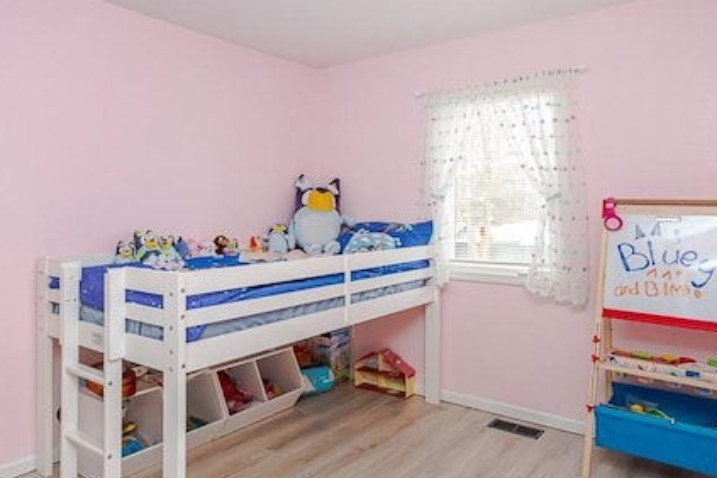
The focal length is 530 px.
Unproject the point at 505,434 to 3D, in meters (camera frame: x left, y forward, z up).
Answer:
(-0.83, 3.08, -1.11)

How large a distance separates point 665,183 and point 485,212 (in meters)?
1.02

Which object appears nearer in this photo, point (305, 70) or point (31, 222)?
point (31, 222)

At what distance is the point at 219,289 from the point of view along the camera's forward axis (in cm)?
205

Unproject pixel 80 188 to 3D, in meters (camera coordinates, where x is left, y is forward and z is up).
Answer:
(1.43, 2.67, 0.26)

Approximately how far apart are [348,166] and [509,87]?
4.30 feet

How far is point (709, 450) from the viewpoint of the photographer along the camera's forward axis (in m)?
2.32

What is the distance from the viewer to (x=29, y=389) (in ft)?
8.32

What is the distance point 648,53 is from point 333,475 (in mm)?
2678

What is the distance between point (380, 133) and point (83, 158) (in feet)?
6.45

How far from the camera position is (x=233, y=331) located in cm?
216

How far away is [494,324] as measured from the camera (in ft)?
11.1

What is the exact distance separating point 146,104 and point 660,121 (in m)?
2.78

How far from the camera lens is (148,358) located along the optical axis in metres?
2.03

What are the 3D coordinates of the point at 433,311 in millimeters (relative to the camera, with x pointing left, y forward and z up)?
(-491, 3555, -476)

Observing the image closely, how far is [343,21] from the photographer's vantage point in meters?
3.08

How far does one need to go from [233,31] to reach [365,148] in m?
1.23

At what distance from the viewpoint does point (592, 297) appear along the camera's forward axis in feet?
9.92

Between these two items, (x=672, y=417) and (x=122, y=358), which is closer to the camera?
(x=122, y=358)

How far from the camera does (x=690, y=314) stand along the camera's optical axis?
2.45 meters

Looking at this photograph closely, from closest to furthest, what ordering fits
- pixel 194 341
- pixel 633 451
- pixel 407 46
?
pixel 194 341, pixel 633 451, pixel 407 46

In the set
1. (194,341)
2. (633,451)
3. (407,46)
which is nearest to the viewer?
(194,341)

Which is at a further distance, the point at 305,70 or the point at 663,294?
the point at 305,70
